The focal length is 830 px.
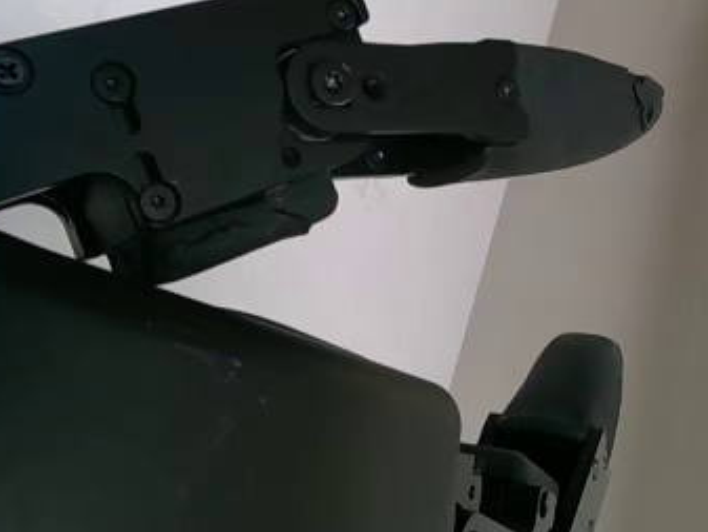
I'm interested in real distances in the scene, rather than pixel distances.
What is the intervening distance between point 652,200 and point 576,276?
10.6 centimetres

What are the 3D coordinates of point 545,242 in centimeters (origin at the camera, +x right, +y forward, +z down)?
(19.6, 84.1, -2.4)

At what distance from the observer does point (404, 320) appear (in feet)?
1.912

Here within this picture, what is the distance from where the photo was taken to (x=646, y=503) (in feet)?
2.404

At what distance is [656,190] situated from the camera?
80.7 cm

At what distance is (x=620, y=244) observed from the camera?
80.6 centimetres

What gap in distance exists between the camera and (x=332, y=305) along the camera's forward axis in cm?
50.7

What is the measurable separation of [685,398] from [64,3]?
63.8cm

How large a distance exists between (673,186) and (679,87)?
0.110m

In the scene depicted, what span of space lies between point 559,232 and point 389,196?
1.188 feet

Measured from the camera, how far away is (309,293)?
486mm

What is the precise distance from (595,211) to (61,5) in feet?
2.086

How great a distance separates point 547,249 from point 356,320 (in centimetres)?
36.8

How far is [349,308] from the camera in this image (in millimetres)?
523

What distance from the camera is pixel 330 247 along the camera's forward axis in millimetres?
491

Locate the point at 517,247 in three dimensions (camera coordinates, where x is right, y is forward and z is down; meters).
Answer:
(0.170, 0.851, -0.020)

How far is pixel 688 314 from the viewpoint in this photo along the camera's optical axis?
2.499 ft

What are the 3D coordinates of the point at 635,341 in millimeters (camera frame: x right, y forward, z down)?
(265, 775, 71)
